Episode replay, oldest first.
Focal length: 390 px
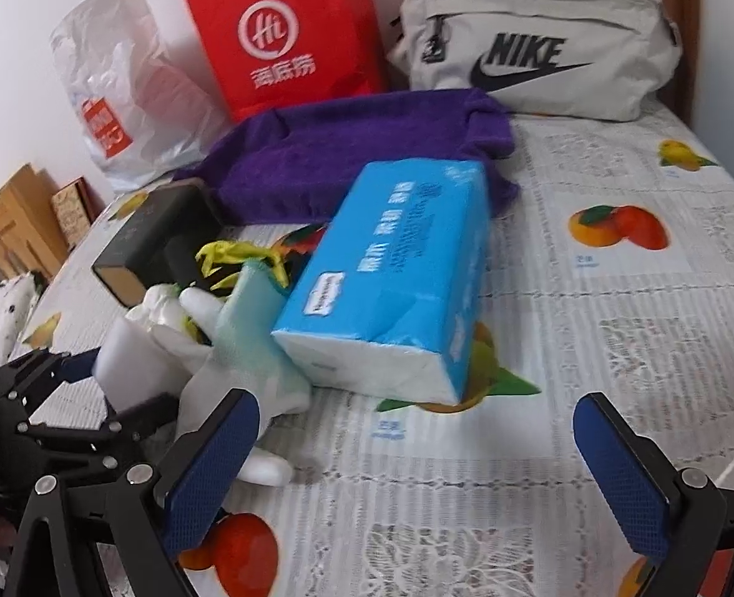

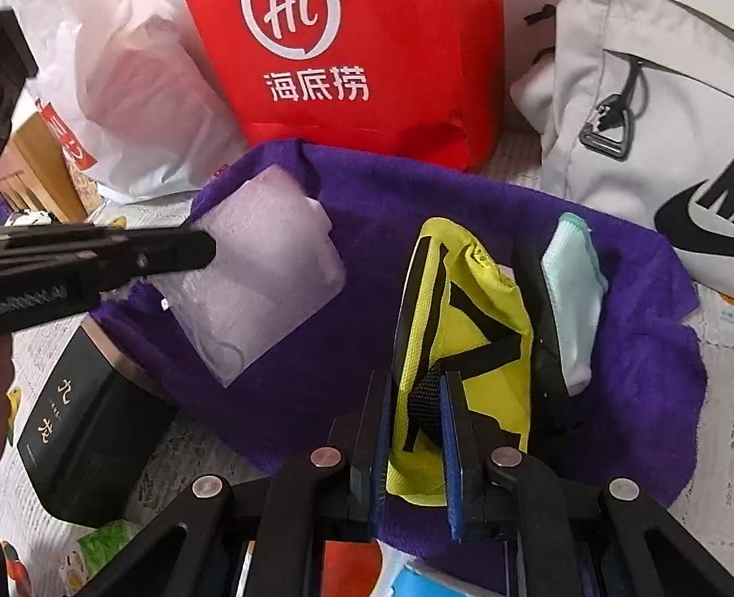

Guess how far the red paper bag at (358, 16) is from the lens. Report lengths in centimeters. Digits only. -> 18.9
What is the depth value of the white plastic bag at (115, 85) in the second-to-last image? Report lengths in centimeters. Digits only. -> 39.2
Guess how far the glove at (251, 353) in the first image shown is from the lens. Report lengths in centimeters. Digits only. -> 19.4
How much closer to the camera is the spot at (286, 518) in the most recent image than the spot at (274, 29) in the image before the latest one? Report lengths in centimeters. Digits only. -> 33.9
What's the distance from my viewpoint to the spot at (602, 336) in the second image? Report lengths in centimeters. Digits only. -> 18.2
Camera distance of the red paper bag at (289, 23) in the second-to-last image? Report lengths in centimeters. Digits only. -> 39.2
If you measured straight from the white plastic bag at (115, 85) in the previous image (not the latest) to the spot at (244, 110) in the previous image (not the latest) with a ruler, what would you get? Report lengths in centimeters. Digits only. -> 21.0
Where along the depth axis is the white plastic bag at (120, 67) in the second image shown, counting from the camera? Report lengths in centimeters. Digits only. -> 24.8
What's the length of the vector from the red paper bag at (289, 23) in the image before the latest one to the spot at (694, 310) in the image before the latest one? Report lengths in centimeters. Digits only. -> 52.3
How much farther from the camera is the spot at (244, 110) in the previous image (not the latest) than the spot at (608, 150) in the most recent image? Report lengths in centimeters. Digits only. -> 33.3
